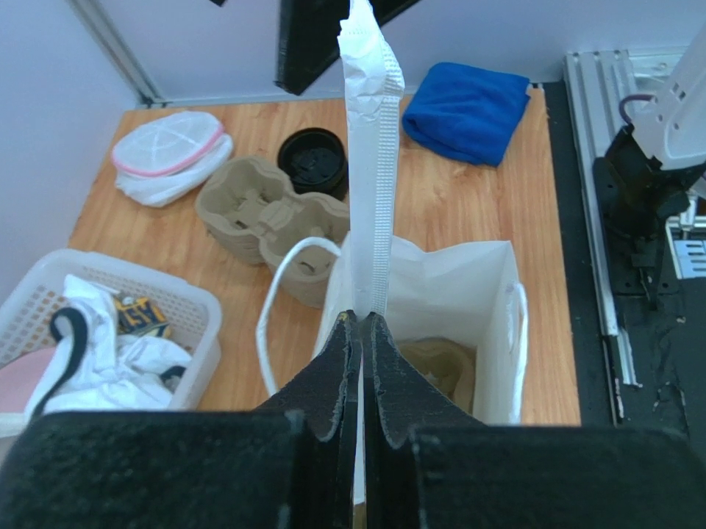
Q1. quick q: the spot at pixel column 577, row 100 under 0.3 m from the cam? Return a boolean.
A1. False

Q2. quick q: the spot at pixel column 84, row 301 under 1 m from the cam? Return a boolean.
A2. True

Q3. quick q: the spot at pixel column 311, row 264 under 1 m from the cam? Return a boolean.
A3. True

Q4. quick q: the spot at pixel column 84, row 290 under 0.32 m from the cam? Return a boolean.
A4. False

Q5. quick q: the spot at pixel column 443, row 272 under 0.7 m from the cam? Return a boolean.
A5. True

